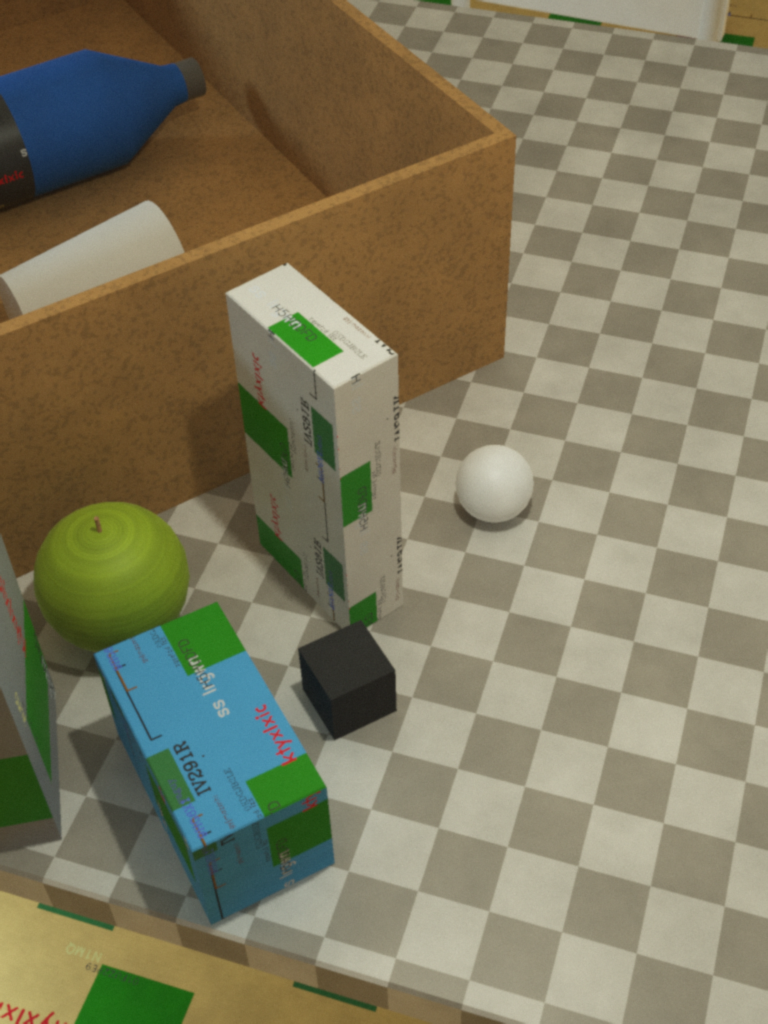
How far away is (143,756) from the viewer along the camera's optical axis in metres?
0.640

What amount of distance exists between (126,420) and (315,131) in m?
0.342

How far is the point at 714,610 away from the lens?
0.774 m

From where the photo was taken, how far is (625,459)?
0.854 meters

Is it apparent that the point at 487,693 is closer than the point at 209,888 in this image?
No

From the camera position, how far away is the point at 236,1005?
1590mm

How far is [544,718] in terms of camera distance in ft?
2.392

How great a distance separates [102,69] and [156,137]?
97 mm

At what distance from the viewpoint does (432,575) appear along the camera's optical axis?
0.796 m

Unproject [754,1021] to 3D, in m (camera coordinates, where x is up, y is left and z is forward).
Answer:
(-0.229, -0.166, 0.619)

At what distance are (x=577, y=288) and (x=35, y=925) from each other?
3.625 ft

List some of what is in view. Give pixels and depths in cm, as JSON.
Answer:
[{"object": "ball", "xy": [494, 483], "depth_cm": 78.9}]

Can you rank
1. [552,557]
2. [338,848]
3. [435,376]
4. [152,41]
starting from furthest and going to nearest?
[152,41] > [435,376] > [552,557] > [338,848]

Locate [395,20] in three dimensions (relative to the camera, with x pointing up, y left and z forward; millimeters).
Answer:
(434, -10, 1218)

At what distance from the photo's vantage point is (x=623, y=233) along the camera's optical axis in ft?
3.300

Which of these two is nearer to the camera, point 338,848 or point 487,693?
point 338,848

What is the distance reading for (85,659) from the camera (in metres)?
0.761

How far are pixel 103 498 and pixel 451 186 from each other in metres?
0.269
